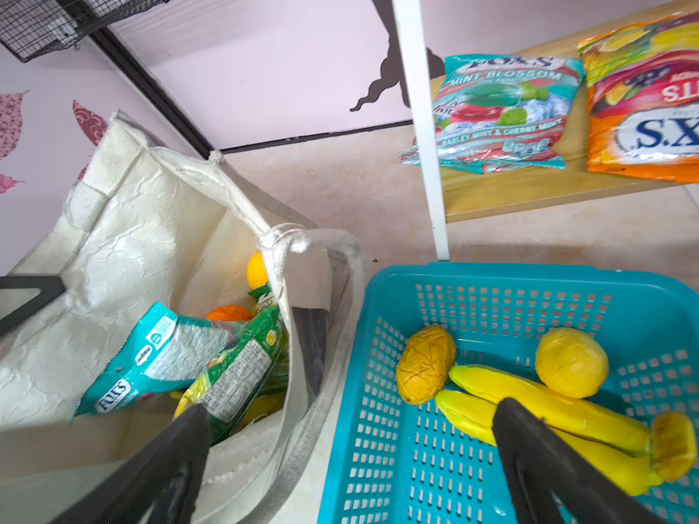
Q1. How far away does the teal basket at pixel (534,277) sit from the point where this was shot?
a: 48.2 cm
b: 90.1 cm
c: 25.8 cm
A1. c

Q2. What distance is the spot at (76,128) from the camera at?
a: 123.7 cm
b: 58.7 cm
A2. b

Q3. Which sits further from the lens, the spot at (171,470) or the spot at (91,198)?
a: the spot at (171,470)
b: the spot at (91,198)
A3. b

Q4. How long would a straight line from the spot at (52,278) to the teal basket at pixel (534,277) be?
a: 43.3 cm
b: 74.9 cm
A4. a

